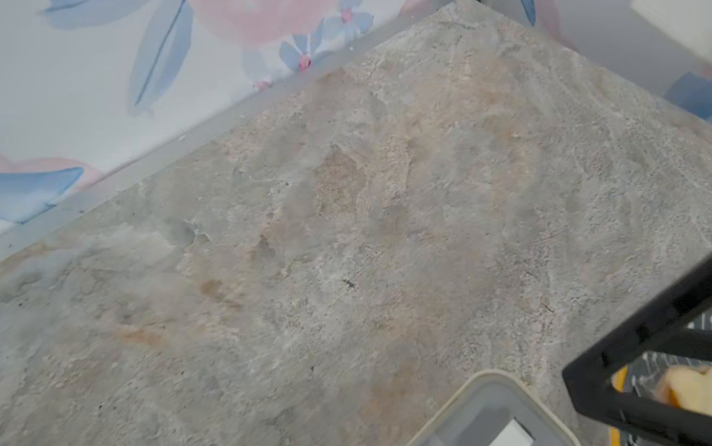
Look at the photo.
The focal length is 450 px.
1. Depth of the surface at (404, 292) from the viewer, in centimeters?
Around 26.1 cm.
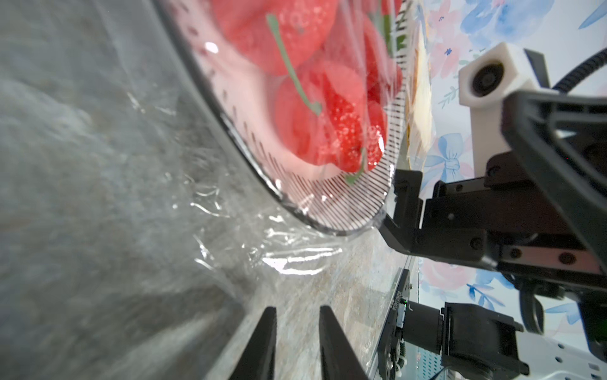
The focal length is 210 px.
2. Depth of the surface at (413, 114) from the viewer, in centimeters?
Around 20.8 cm.
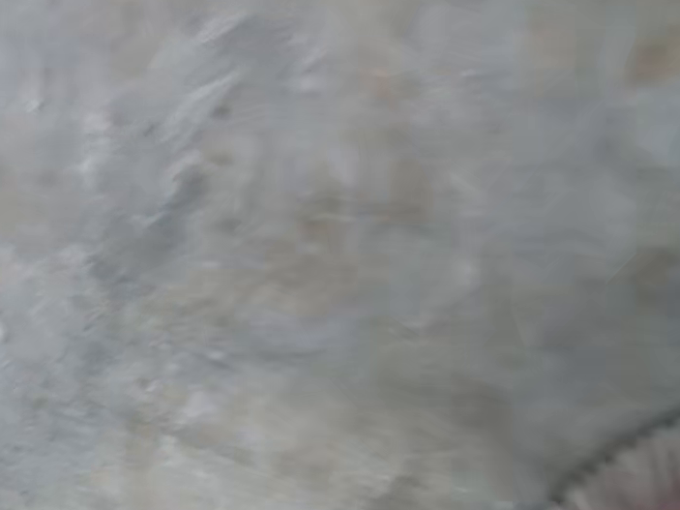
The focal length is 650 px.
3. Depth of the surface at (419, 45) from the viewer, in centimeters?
Around 26.3 cm.
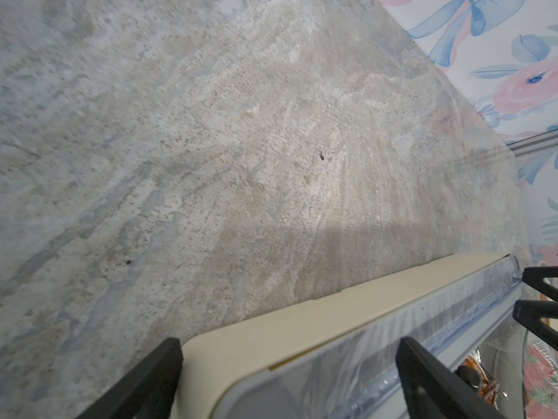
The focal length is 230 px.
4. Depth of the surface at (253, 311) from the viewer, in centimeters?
Around 13.8 cm.
